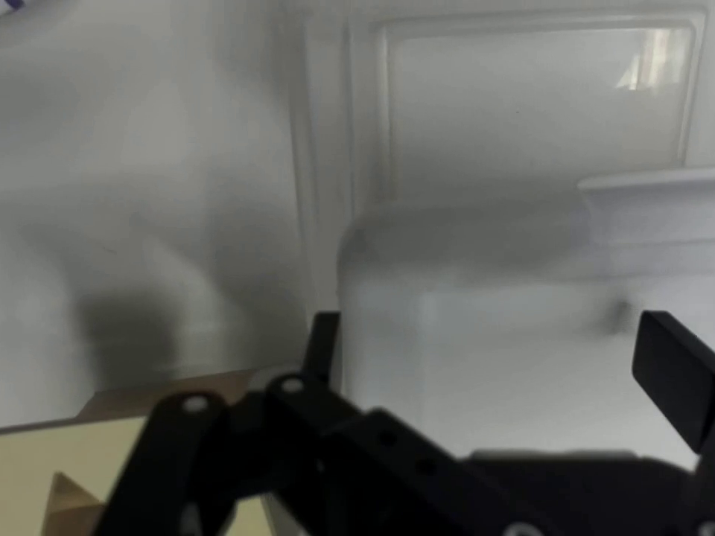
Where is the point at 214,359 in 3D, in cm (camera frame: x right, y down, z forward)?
(-8.0, 5.1, 31.1)

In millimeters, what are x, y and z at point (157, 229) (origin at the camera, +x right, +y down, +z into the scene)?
(-100, -19, 280)

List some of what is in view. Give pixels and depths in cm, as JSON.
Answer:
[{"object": "lid", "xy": [483, 388], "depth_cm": 16.9}, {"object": "box", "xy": [535, 112], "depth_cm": 25.5}]

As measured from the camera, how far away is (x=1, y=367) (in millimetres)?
313

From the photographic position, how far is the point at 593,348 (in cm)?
16.3

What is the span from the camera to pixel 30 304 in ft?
0.975

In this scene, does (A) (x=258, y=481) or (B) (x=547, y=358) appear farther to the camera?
(B) (x=547, y=358)

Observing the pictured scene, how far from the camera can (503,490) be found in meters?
0.077

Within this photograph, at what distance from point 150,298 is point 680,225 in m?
0.250

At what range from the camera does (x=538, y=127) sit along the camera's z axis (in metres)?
0.258

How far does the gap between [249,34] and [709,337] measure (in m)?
0.213

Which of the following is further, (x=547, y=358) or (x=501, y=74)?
(x=501, y=74)

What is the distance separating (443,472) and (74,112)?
0.807ft

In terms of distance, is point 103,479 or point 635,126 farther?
point 635,126

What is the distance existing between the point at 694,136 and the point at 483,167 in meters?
0.104

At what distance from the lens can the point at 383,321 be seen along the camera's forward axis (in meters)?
0.158

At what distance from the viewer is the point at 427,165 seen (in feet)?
0.872

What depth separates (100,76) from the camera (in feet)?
0.818
